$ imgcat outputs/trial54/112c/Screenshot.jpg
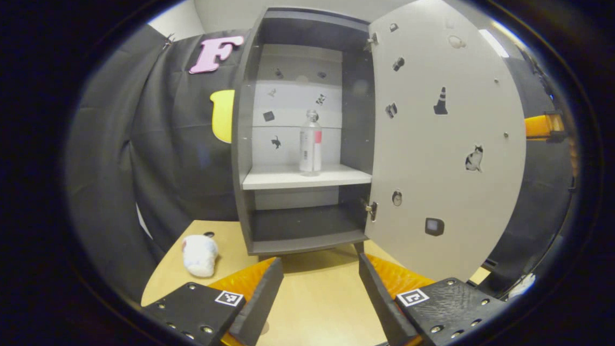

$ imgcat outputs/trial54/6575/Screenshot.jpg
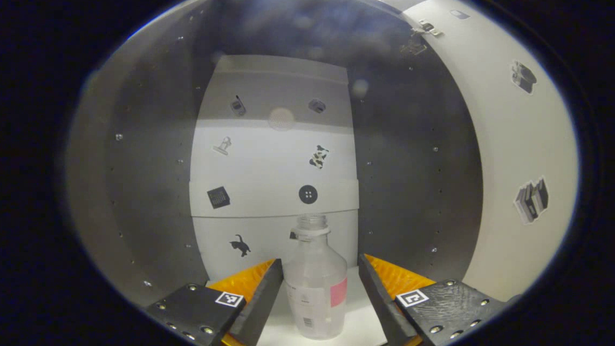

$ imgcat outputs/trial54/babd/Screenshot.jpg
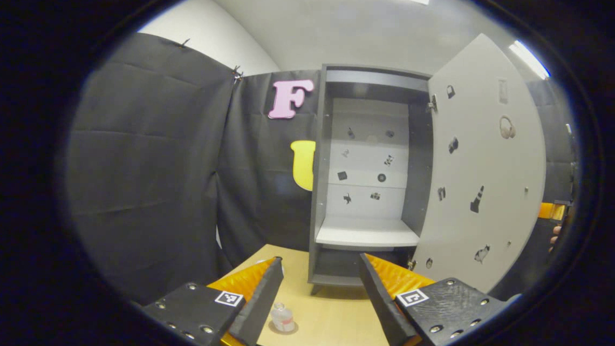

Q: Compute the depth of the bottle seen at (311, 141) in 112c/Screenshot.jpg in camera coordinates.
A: It's roughly 0.220 m from the lens.
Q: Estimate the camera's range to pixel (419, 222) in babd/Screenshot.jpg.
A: About 0.231 m from the camera.
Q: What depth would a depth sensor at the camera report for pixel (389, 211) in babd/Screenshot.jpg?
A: About 0.332 m from the camera.
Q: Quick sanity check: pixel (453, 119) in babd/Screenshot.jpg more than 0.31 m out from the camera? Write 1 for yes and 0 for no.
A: 0
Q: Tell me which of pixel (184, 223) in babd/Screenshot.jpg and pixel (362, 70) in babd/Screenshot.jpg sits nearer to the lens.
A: pixel (362, 70) in babd/Screenshot.jpg
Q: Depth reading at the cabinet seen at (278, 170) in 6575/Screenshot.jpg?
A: Approximately 0.157 m.
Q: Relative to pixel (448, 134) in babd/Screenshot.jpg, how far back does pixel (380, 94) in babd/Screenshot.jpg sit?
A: Roughly 0.119 m farther from the camera.
